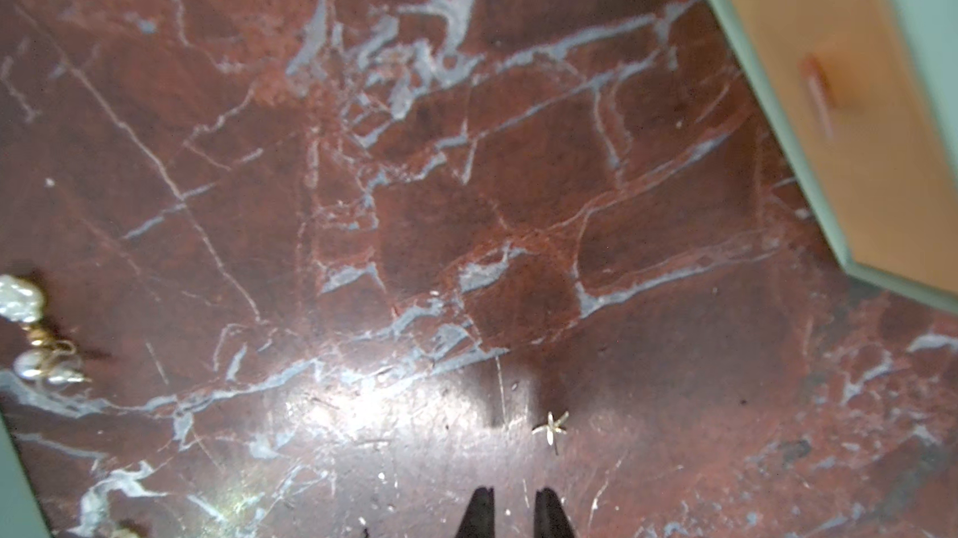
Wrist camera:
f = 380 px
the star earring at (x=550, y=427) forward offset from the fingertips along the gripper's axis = 0.020 m
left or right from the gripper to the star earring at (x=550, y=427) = Right
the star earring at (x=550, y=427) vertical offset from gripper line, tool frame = Up: 0.004 m
